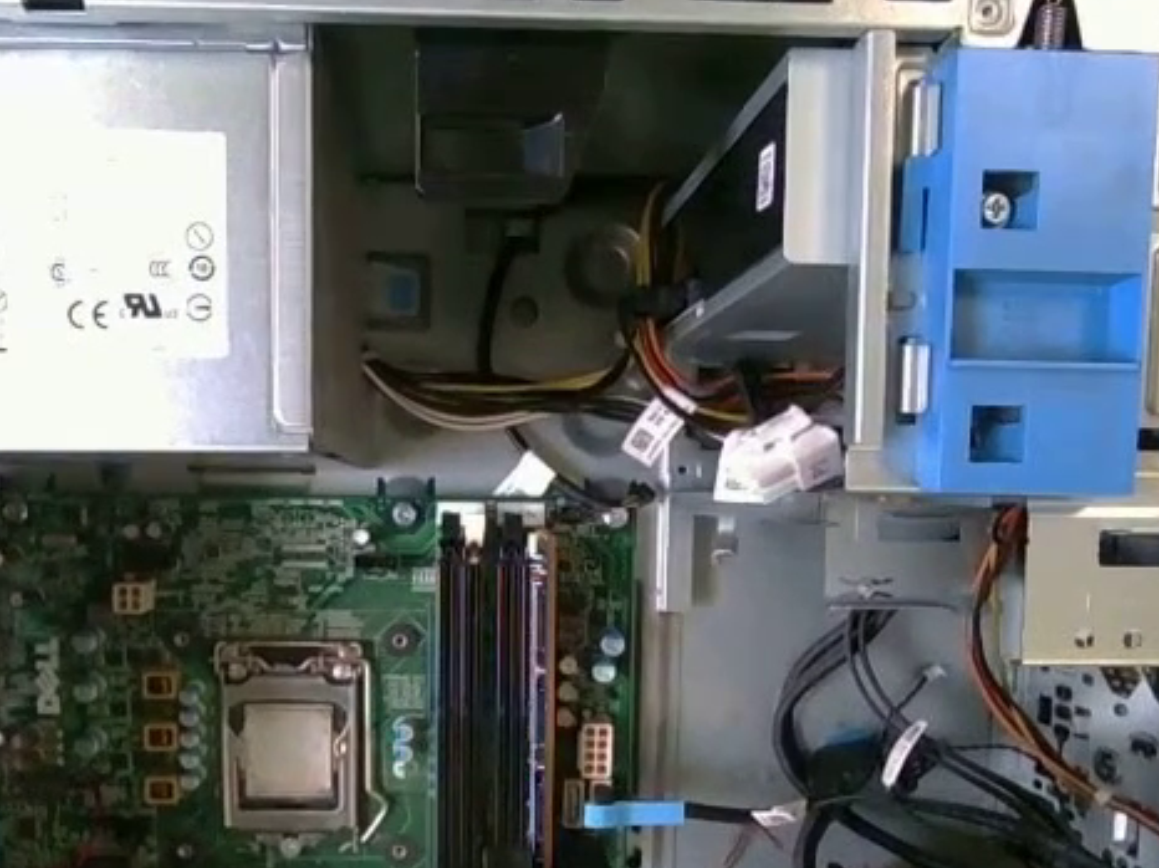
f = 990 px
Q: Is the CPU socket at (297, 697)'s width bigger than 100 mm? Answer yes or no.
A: No.
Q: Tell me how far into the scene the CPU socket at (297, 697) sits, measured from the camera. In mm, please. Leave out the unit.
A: 336
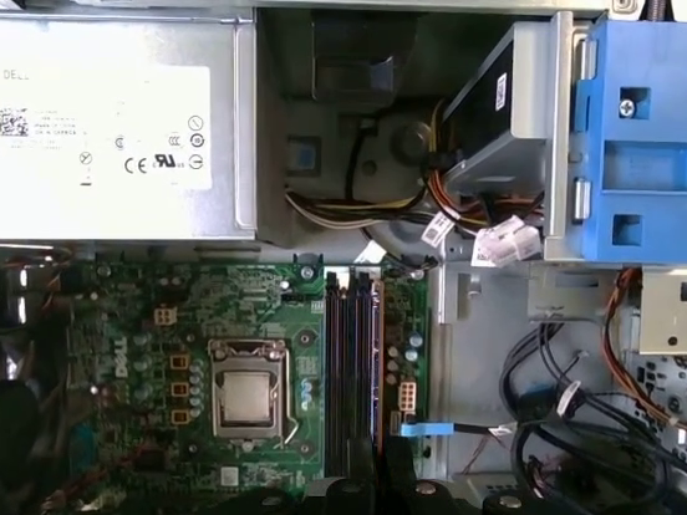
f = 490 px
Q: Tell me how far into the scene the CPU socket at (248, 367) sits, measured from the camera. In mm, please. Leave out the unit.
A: 322
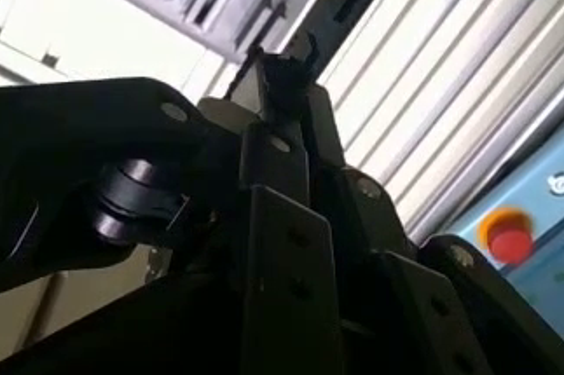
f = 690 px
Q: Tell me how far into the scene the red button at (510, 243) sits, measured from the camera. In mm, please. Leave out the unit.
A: 447
